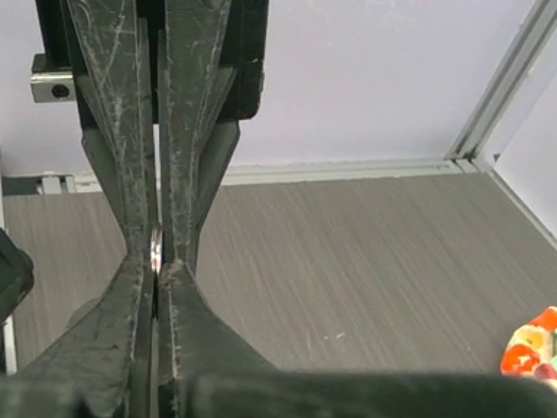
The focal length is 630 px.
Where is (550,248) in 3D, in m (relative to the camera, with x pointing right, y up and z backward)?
(0.354, -0.051, -0.903)

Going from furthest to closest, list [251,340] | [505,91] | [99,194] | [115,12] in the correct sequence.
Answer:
[505,91] > [99,194] > [251,340] > [115,12]

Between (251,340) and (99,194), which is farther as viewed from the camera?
(99,194)

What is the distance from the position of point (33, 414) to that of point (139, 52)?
0.13 metres

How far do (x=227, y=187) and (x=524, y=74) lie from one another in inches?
18.16

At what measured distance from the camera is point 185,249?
153 mm

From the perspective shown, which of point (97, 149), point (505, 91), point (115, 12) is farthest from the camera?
point (505, 91)

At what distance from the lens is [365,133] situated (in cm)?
97.4

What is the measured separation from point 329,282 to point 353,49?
31.8 centimetres

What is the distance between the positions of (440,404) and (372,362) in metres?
0.66

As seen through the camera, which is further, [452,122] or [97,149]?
[452,122]

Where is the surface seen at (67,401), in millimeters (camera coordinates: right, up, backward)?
(-13, -12, -38)

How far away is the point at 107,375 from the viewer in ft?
0.26

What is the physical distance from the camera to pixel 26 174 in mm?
786

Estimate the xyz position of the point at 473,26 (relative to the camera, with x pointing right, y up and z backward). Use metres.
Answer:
(0.259, 0.247, -0.898)

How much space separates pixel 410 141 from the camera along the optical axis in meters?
1.02

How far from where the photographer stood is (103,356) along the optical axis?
0.09 metres

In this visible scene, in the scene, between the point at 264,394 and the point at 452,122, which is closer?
the point at 264,394

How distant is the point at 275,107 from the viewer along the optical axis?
0.88 m

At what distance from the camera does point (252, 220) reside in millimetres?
782

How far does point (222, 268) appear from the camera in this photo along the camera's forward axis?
710 millimetres

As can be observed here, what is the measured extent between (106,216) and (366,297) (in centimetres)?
31.4

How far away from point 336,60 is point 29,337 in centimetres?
52.8
